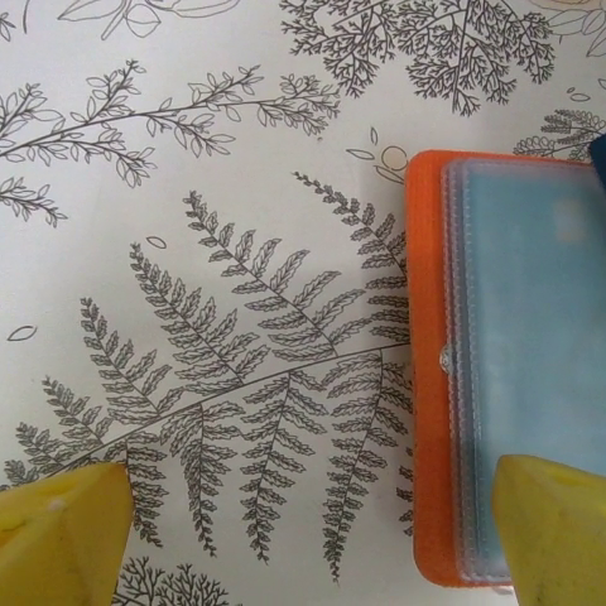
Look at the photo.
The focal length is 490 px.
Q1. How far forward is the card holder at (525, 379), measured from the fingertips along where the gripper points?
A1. About 0.025m

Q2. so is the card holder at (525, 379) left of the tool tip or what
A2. Nope

